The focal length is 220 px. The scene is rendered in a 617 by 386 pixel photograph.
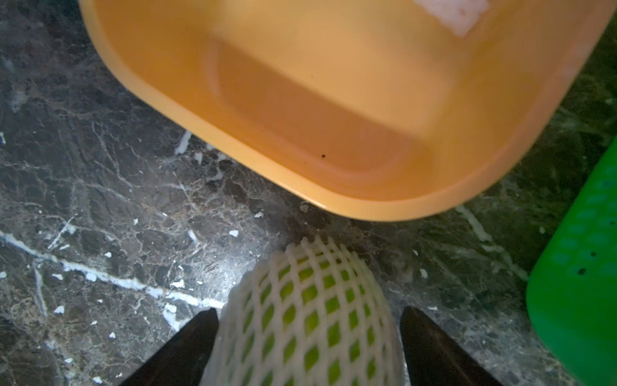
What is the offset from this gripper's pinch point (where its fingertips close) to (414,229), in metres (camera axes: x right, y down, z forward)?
(0.064, -0.033, 0.032)

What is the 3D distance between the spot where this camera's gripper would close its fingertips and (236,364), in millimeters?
31

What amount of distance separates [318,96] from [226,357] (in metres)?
0.13

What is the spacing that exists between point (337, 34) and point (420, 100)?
0.06 metres

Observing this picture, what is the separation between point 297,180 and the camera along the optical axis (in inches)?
2.73

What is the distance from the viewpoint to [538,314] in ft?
0.35

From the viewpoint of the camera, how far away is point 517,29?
0.284ft

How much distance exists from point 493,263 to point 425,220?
43 mm

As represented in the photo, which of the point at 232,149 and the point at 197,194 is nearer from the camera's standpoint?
the point at 232,149

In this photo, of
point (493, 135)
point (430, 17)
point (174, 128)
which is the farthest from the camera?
point (174, 128)

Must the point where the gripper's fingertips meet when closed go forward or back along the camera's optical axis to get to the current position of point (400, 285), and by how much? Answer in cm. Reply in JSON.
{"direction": "forward", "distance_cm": 3.4}

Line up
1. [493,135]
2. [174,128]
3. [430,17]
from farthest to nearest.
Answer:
[174,128] > [430,17] > [493,135]

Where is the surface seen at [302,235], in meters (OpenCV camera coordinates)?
(-0.002, 0.022, 0.135)

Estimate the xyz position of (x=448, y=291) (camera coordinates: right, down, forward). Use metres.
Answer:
(0.084, 0.051, 0.126)

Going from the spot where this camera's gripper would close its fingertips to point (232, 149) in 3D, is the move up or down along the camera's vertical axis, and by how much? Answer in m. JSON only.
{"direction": "up", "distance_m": 0.066}

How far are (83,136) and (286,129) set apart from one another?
0.479 ft

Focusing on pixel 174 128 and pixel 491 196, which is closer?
pixel 491 196

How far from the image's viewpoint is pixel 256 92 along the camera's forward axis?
13.3cm

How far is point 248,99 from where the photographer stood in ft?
0.44

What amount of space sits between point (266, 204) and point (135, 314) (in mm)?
118

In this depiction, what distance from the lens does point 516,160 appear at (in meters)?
0.06

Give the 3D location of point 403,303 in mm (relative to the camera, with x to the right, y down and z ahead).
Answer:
(58, 58, 129)

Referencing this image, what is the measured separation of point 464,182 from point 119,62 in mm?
118

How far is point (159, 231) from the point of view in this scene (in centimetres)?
14.6

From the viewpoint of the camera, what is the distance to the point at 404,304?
12.9cm

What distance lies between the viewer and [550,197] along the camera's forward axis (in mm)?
119

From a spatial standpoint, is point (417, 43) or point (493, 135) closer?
point (493, 135)
